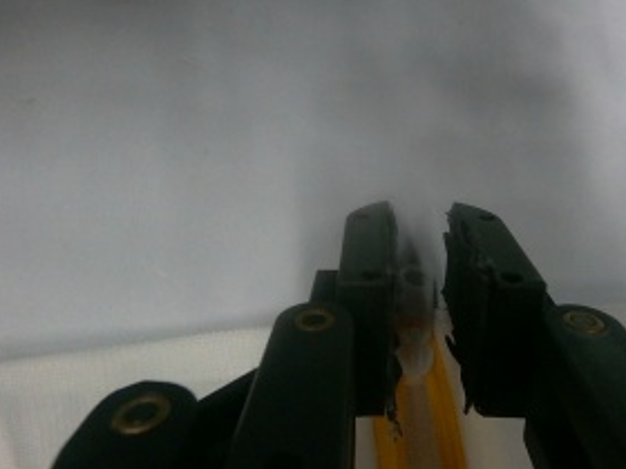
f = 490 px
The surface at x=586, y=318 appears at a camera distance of 6.4 cm.
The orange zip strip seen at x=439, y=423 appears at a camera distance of 10.9 cm.
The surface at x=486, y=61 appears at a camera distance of 12.4 cm.
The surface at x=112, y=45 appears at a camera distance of 12.8 cm.
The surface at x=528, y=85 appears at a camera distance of 12.3 cm.
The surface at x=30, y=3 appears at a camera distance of 13.1 cm.
